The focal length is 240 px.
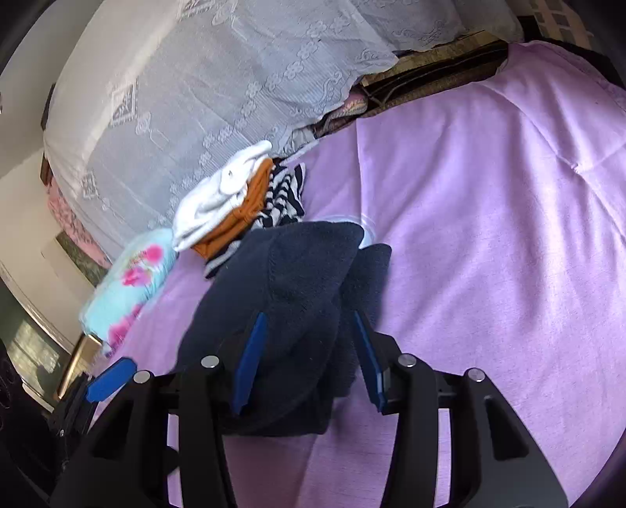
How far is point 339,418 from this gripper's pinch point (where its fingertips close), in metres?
0.073

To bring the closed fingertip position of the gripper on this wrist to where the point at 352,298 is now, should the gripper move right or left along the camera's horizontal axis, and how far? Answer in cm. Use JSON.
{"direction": "right", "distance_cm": 2.9}

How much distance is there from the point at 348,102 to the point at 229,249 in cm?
44.3

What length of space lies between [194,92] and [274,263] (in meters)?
0.660

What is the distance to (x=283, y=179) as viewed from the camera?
1.378ft

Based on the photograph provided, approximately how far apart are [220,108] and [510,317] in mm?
741

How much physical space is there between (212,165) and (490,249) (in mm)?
747

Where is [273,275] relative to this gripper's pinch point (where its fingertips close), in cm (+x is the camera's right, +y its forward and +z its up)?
(-2.7, 4.5, 2.2)

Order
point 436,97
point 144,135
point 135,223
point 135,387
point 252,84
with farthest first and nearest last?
point 135,223 > point 144,135 > point 252,84 > point 436,97 > point 135,387

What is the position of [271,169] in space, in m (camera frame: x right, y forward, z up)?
(-0.073, 0.442, 0.167)

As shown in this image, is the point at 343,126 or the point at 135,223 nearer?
the point at 343,126

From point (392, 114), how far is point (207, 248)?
0.417 meters

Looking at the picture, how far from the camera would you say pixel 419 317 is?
14.9 cm

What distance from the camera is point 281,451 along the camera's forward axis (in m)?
0.131

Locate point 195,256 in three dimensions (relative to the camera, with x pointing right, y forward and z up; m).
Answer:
(-0.282, 0.551, -0.004)

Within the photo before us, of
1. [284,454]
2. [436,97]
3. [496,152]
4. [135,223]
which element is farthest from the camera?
[135,223]

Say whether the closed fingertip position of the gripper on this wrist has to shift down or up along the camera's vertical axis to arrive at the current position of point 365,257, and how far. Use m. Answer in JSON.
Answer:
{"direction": "up", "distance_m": 0.035}

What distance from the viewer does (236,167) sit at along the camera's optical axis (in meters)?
0.368

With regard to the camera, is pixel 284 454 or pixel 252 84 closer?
pixel 284 454

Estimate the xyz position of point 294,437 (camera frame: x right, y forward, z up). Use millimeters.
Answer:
(-11, 135, -130)

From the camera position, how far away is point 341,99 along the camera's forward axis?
1.589 ft

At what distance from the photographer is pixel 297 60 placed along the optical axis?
42.9 centimetres

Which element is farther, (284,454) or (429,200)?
(429,200)

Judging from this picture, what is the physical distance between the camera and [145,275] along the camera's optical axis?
58.9 cm

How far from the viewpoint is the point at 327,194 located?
36.5cm

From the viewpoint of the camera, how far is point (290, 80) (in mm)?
467

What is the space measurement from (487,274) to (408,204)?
124 mm
